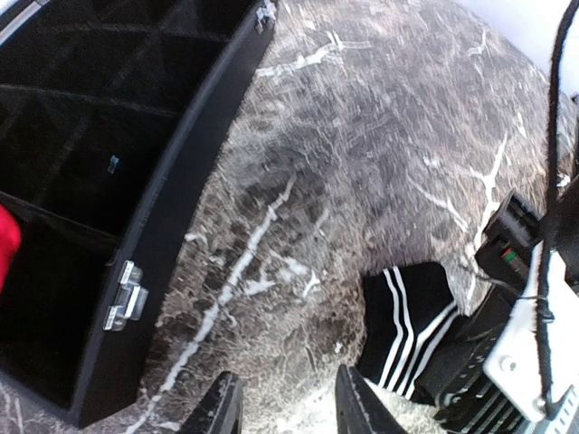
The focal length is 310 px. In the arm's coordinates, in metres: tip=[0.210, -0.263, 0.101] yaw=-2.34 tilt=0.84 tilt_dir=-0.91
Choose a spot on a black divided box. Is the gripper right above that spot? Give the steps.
Black divided box: at (121, 90)
Spot straight below the gripper: (264, 366)
Error right in the image ≈ -0.110 m
Error up in the image ≈ 0.174 m
Image right, in the arm's axes = (cos(yaw), sin(yaw)) = (cos(-2.34), sin(-2.34)) = (-0.696, -0.718)
Image up, in the arm's axes = (-sin(yaw), cos(yaw)) = (0.718, -0.696)
Move = error right · image right + error up · image up = -0.110 · (-0.696, -0.718) + 0.174 · (0.718, -0.696) = (0.201, -0.042) m
Goal = tip + move = (0.210, -0.263) + (0.201, -0.042) = (0.411, -0.305) m
Length of the move = √(0.201² + (-0.042)²) = 0.205 m
Lined up (within 0.02 m)? 0.205 ≥ 0.02, so no
